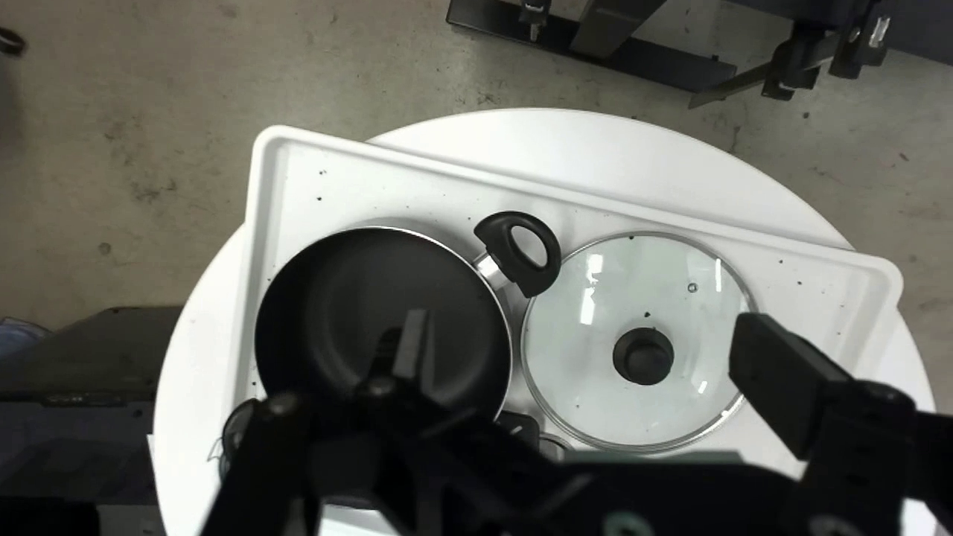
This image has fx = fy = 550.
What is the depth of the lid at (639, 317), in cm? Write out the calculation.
True size ≈ 25.1 cm
Endpoints: (618, 450), (653, 233)
Apparent size = √((653 − 618)² + (450 − 233)²) = 220 px
Depth = focal length × true size ÷ apparent size = 550 × 25.1 ÷ 220 = 62.8 cm
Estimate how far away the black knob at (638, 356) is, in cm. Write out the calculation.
True size ≈ 6.0 cm
Endpoints: (613, 356), (673, 356)
Apparent size = 673 − 613 = 60 px
Depth = focal length × true size ÷ apparent size = 550 × 6.0 ÷ 60 = 55.0 cm
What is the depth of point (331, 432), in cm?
10.8
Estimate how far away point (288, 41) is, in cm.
135.2
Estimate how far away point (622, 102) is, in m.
1.265
